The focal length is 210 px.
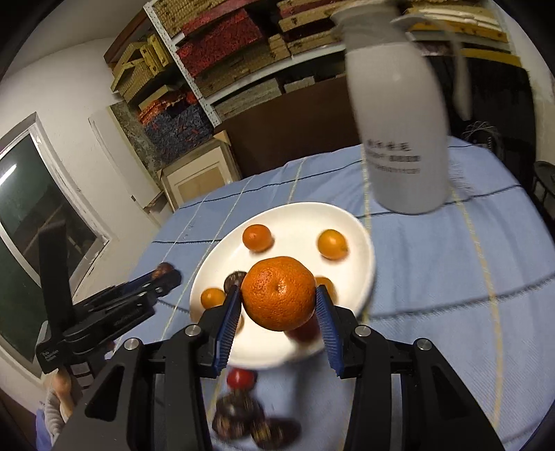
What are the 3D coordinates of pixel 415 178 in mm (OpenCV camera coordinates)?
(176, -75, 228)

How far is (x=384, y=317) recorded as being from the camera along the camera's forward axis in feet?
0.632

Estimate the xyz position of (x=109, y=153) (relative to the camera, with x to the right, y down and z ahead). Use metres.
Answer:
(-1.132, -0.552, 1.013)

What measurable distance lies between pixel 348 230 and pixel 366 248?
50 millimetres

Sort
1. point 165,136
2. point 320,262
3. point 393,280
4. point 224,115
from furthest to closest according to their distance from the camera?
point 165,136
point 224,115
point 320,262
point 393,280

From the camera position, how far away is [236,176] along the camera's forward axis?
3.813 ft

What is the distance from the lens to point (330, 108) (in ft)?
2.839

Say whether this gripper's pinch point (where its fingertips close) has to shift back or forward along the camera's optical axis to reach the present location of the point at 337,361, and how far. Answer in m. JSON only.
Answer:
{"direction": "back", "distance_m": 0.061}

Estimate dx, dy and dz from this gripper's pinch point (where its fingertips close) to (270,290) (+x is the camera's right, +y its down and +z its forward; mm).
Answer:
(-6, -7, -15)

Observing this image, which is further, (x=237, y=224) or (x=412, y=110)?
(x=237, y=224)

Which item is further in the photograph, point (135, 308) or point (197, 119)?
point (197, 119)

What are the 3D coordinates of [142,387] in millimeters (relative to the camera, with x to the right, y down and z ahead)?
(-47, 52, 48)

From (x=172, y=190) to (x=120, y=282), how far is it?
739 mm

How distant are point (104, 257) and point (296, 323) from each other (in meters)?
1.439

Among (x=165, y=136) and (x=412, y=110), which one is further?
(x=165, y=136)

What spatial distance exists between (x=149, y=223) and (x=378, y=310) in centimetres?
153.1

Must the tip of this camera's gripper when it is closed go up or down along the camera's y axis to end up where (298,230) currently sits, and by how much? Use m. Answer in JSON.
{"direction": "up", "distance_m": 0.045}

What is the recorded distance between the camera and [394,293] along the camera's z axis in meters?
0.205

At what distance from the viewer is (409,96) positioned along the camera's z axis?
16.7cm

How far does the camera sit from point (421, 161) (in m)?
0.209

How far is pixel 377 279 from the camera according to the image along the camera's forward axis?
0.749 feet

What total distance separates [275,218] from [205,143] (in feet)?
3.305

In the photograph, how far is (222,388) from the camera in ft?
0.659

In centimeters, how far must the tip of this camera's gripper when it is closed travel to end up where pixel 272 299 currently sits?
1.8

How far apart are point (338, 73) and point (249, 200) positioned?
85.7 cm

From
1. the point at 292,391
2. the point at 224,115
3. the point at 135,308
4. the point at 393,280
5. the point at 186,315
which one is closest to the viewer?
the point at 135,308

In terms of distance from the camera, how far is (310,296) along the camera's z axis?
0.385ft
